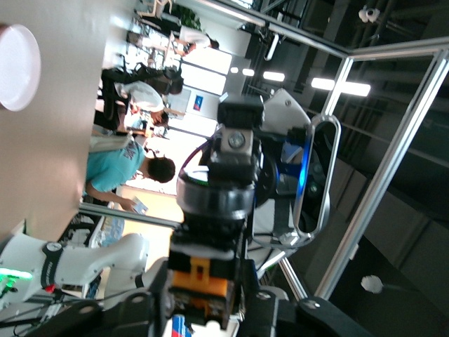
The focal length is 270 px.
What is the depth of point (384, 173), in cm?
92.0
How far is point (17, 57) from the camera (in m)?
0.580
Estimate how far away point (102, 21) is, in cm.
111.6
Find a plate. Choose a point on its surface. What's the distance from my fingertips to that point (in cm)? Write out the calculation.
Where the fingertips would meet: pixel (209, 274), depth: about 16.4 cm
Plate: pixel (19, 48), depth: about 58.2 cm
Forward = object depth - fingertip depth = 58.2 - 16.4 = 41.8 cm
Right of the fingertips: about -43.7 cm
Down from the fingertips: about -32.6 cm
Total distance = sqrt(forward^2 + right^2 + down^2) = sqrt(41.8^2 + (-43.7)^2 + (-32.6)^2) = 68.7 cm
